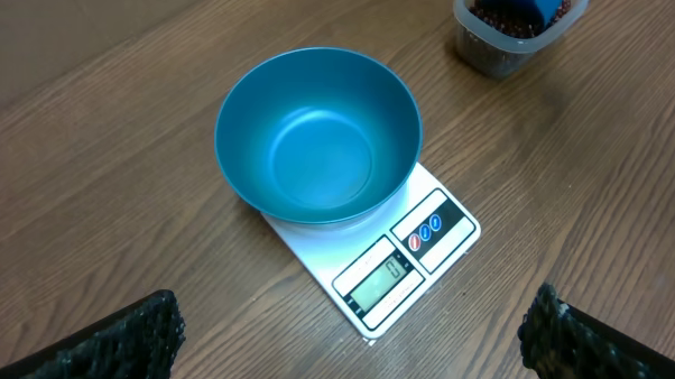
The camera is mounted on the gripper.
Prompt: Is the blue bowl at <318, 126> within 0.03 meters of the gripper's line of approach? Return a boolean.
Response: false

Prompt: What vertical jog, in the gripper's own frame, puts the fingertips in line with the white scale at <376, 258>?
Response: down 0.14 meters

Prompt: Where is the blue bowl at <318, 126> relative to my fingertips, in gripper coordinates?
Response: left 0.04 meters, down 0.04 meters and forward 0.29 meters

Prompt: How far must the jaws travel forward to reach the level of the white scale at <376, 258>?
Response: 0.20 meters

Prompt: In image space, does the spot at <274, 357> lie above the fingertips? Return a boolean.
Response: false

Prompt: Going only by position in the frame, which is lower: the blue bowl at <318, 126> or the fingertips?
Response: the fingertips

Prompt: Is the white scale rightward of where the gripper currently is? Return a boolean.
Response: true

